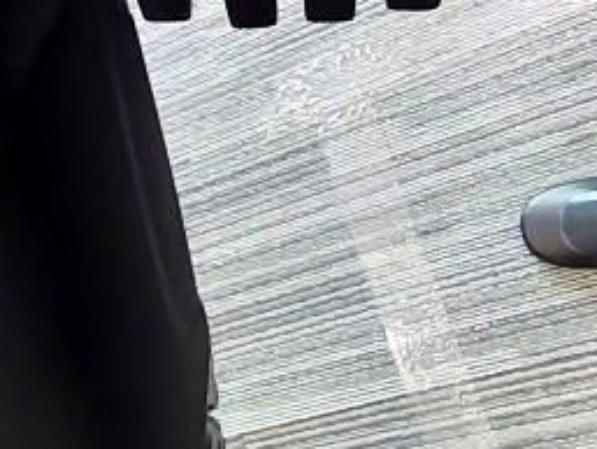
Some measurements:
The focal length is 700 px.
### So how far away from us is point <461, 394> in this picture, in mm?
around 594 mm

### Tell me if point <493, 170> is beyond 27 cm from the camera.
yes

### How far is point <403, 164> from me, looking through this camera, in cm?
around 59.0 cm

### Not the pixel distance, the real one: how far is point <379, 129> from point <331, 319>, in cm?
around 16.8 cm

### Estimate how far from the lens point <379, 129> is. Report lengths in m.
around 0.594 m

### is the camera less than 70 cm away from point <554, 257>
yes

